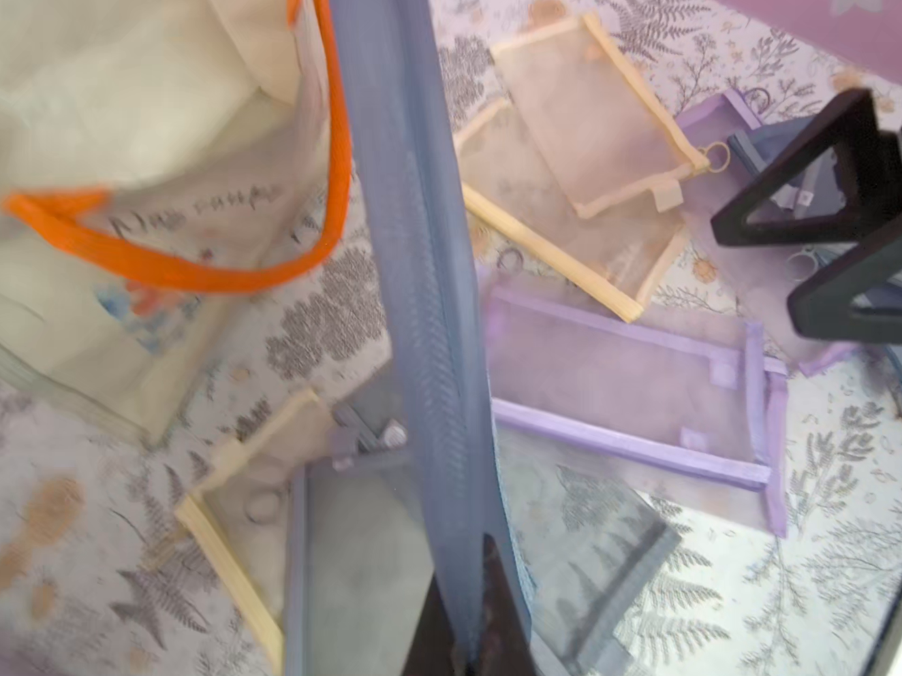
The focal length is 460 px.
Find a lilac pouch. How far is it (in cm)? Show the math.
Pixel: (650, 402)
Opposite edges: (615, 478), (668, 308)
Size in the image = √((668 − 615)² + (478 − 308)²) = 178 px
Physical size ≈ 12.9 cm
Distance from the camera = focal length × physical size ÷ size in the image = 460 × 12.9 ÷ 178 = 33.3 cm
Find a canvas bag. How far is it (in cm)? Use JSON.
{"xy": [88, 76], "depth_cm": 31.4}
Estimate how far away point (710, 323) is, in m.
0.36
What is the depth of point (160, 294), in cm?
28.4
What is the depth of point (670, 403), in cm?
33.8
